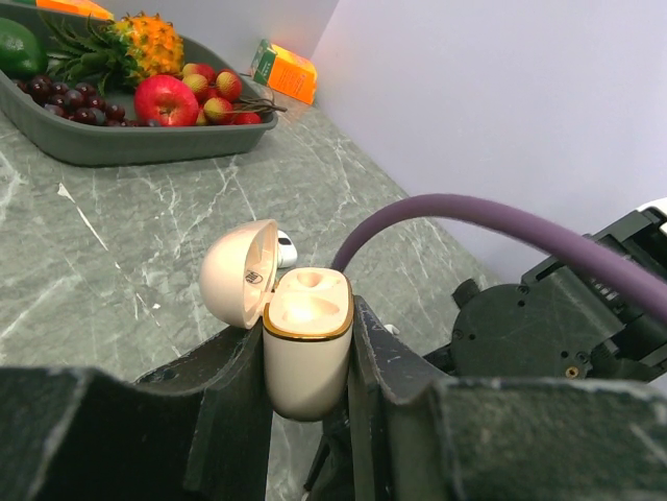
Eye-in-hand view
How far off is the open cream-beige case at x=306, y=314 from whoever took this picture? Around 10.5cm.
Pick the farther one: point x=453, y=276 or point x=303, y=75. Point x=303, y=75.
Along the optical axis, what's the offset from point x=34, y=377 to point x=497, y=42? Around 68.1cm.
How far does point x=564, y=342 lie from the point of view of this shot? Around 16.6cm.
